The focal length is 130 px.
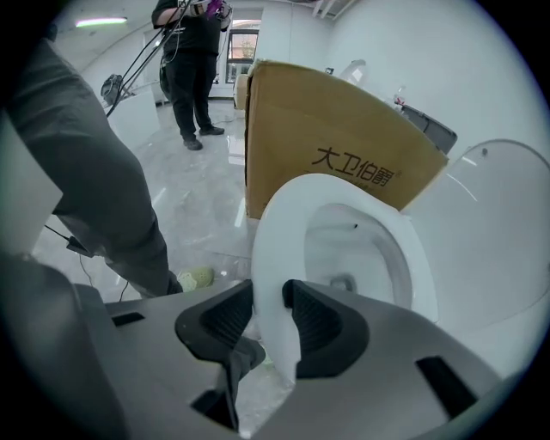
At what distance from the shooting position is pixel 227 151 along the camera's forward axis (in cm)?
105.4

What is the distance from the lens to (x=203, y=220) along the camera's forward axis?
0.66 meters

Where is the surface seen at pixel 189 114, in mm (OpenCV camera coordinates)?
(-752, -914, 834)

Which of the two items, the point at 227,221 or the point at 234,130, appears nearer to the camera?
the point at 227,221

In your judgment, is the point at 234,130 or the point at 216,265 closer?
the point at 216,265

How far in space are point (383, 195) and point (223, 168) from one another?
103.4cm

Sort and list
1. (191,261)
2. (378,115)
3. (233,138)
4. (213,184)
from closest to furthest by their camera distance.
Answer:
(378,115) → (191,261) → (213,184) → (233,138)

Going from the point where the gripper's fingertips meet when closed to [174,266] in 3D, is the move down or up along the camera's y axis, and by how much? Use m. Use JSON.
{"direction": "down", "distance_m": 0.171}

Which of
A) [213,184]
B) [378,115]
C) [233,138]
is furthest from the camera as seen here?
[233,138]

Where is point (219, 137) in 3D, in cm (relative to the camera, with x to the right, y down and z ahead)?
(-59.0, -85.8, 118.9)

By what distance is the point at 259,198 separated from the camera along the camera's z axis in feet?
1.90

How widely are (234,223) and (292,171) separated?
16.39 inches

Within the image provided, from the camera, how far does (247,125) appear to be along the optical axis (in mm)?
338

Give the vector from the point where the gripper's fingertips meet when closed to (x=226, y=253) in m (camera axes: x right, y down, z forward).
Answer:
(-0.227, 0.112, 0.485)

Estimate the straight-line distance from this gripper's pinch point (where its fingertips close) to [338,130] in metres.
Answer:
0.42

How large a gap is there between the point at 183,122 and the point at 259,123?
109.4 cm

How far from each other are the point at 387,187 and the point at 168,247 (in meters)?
1.06

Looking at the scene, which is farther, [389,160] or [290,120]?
[389,160]

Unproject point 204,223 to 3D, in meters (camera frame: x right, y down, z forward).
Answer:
(-0.382, 0.028, 0.648)

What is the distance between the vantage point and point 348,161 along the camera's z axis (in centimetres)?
39.5

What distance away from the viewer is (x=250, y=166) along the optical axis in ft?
1.48

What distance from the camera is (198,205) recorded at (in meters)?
0.70

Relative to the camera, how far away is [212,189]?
78.6 cm

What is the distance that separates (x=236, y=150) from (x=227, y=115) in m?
1.21

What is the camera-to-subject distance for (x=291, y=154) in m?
0.40

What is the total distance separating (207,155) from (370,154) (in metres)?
1.15

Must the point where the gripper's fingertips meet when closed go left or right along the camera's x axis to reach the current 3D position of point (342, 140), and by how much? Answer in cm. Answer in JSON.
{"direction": "right", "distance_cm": 21.3}
